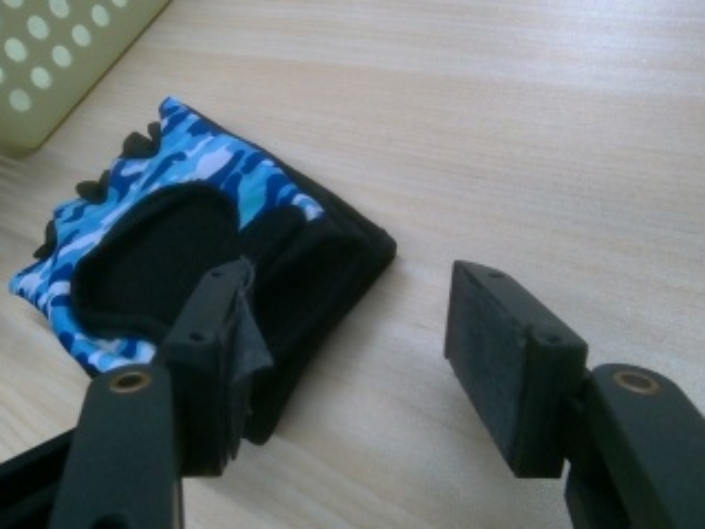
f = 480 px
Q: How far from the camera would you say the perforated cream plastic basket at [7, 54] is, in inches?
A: ~7.7in
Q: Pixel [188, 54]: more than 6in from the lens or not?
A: yep
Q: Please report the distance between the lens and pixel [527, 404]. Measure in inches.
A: ~2.9in
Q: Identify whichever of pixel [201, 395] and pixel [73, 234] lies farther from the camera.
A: pixel [73, 234]
